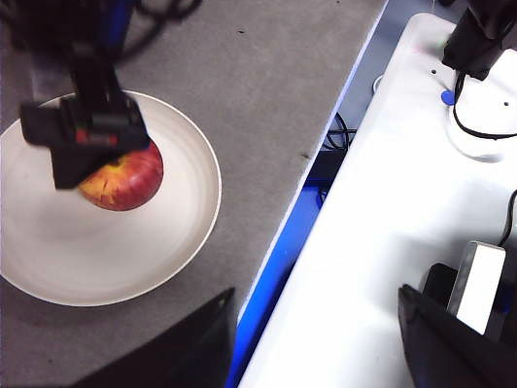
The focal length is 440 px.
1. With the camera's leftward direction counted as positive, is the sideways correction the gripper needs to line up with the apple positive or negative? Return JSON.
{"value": "positive"}
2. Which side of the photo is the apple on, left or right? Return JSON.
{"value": "left"}
